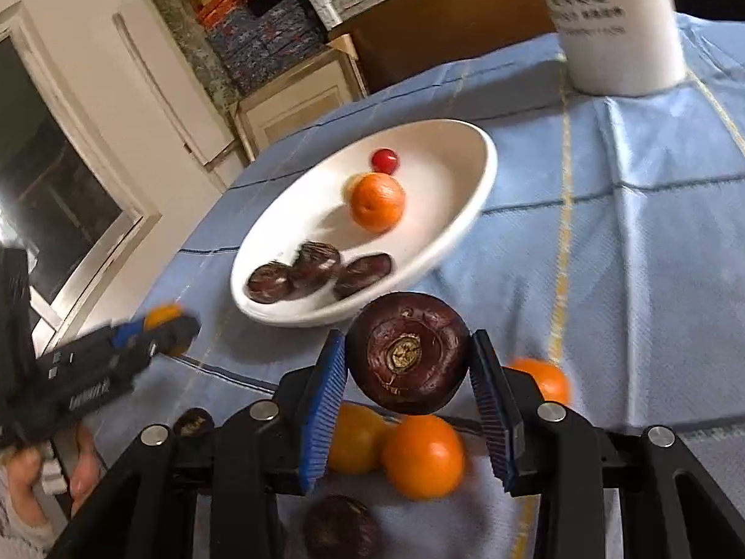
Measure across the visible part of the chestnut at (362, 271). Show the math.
Real size ~ 4.2 cm
Opposite edges: (334, 286), (391, 258)
Size in the image = sqrt((391 - 334)**2 + (286 - 258)**2) = 64 px
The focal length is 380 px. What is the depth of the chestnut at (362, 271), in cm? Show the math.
Depth = focal length * real size / size in the image = 380 * 4.2 / 64 = 24.9 cm
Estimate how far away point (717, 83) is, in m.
0.258
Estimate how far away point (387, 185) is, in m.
0.291
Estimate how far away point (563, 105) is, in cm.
35.3
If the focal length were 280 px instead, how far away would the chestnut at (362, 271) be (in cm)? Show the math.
Depth = focal length * real size / size in the image = 280 * 4.2 / 64 = 18.4 cm
